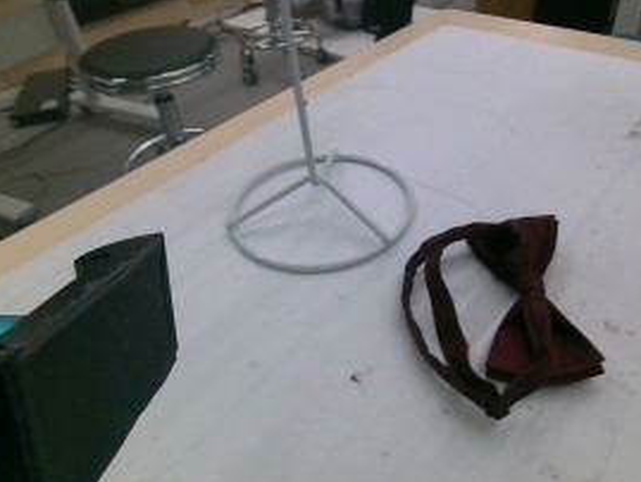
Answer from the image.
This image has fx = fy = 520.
Q1. Tell me how far into the scene pixel x=353, y=10 sits, measured from the camera.
A1. about 2182 mm

Q2. Is pixel x=34, y=246 at a shallower depth than pixel x=594, y=254? (Y/N)
A2. N

Q3. Calculate the distance from pixel x=341, y=418 to pixel x=353, y=10.
A3. about 2207 mm

